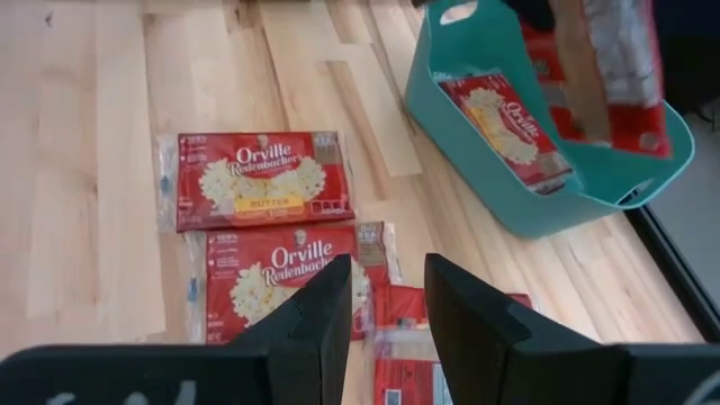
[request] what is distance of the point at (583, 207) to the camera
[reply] about 315 mm
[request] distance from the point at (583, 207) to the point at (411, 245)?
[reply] about 157 mm
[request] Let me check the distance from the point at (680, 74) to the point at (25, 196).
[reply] about 2494 mm
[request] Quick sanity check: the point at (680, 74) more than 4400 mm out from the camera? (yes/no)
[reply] no
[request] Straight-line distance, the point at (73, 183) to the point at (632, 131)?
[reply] about 480 mm
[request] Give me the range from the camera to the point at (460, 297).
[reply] about 77 mm
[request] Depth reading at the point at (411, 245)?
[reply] about 370 mm
